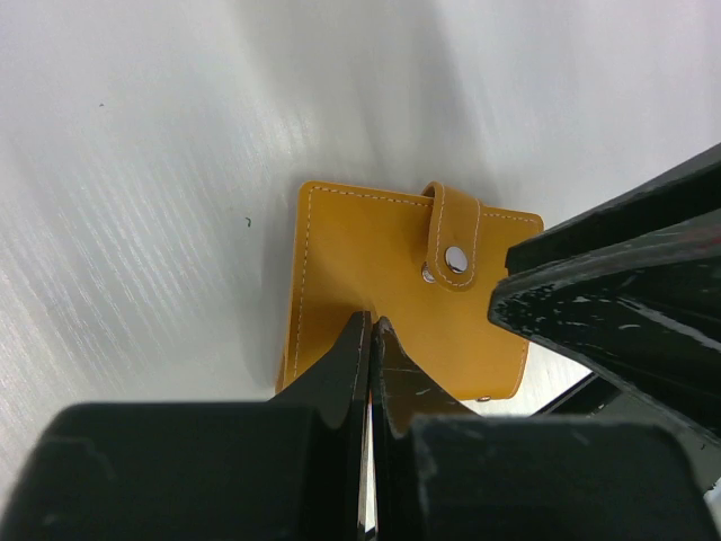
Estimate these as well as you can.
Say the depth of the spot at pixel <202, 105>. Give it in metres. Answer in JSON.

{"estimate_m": 0.133}

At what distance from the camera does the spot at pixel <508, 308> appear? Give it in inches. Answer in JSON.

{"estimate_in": 4.9}

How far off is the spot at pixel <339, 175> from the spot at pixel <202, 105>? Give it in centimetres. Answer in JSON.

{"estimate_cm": 4.9}

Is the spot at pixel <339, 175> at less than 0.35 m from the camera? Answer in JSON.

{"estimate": true}

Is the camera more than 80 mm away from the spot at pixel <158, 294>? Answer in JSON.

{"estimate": true}

